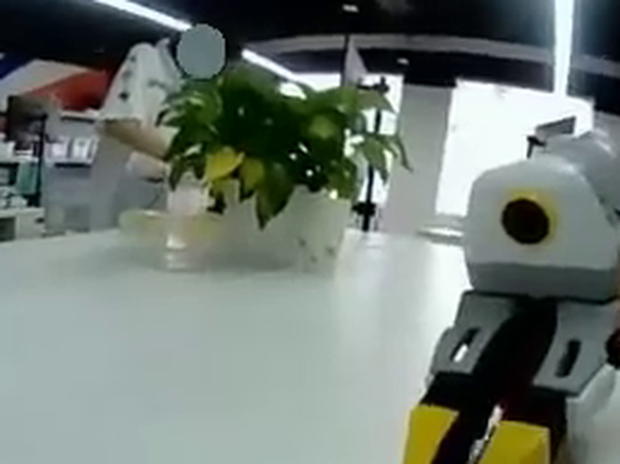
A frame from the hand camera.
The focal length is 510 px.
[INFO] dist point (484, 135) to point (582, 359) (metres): 5.6
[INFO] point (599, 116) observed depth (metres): 5.1
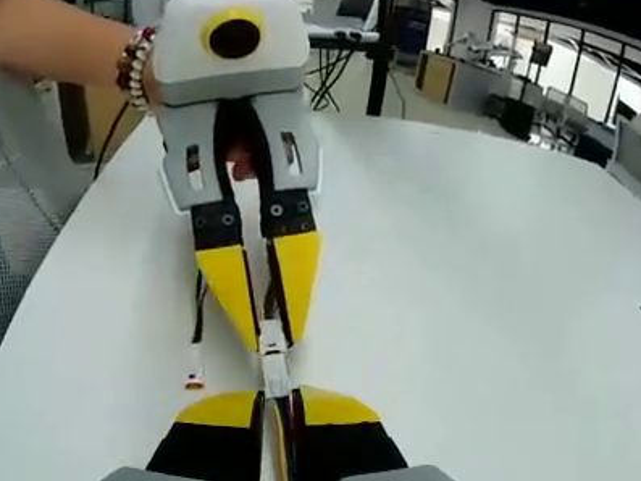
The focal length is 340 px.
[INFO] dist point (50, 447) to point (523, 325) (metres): 0.3
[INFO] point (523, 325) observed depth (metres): 0.2
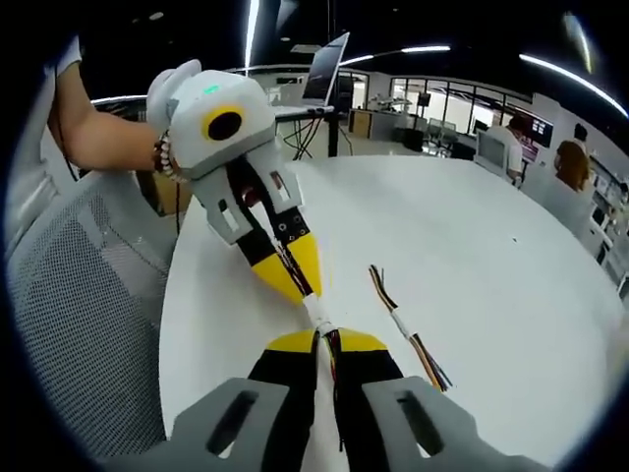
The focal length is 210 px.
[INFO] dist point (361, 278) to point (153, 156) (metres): 0.3
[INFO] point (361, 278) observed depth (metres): 0.2
